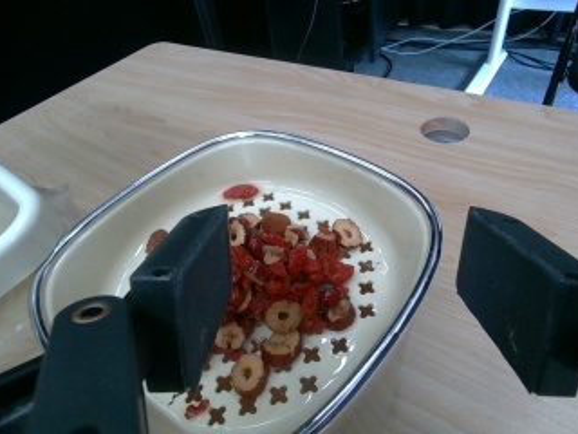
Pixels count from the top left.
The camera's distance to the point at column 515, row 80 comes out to 157.1 cm.
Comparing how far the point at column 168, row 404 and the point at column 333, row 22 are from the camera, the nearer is the point at column 168, row 404.
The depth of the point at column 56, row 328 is 6.5 cm.
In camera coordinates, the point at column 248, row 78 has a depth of 56.1 cm.
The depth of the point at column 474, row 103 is 43.7 cm.
